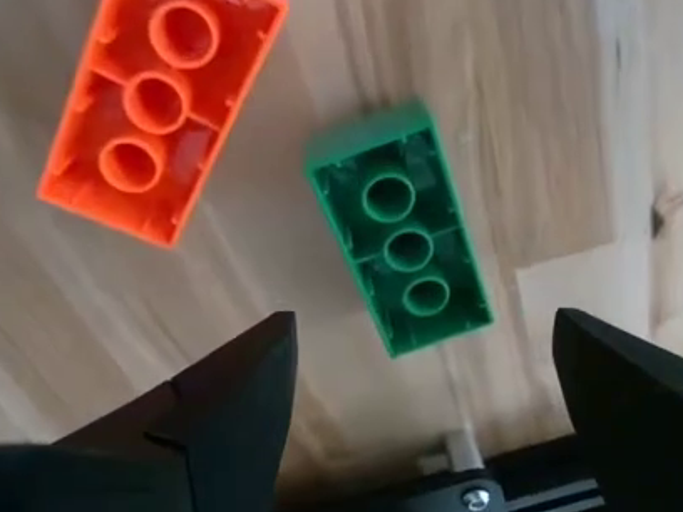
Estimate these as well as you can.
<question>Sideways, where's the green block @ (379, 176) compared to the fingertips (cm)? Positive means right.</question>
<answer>-1.1</answer>
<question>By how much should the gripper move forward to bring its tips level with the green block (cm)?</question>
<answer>3.1</answer>
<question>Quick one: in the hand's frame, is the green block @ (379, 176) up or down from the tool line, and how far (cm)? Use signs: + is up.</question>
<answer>2.4</answer>
